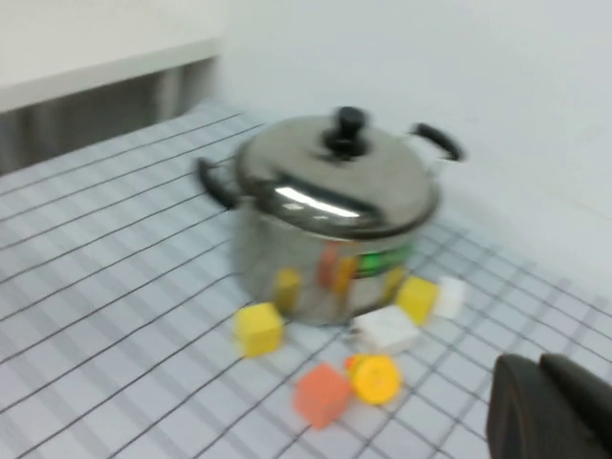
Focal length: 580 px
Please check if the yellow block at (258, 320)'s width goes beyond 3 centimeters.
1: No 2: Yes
2: Yes

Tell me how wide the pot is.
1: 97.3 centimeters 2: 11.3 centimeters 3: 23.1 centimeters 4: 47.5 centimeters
3: 23.1 centimeters

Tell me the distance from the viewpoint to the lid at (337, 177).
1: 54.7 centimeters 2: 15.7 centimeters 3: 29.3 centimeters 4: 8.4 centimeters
1: 54.7 centimeters

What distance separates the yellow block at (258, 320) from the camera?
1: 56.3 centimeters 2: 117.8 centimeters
1: 56.3 centimeters

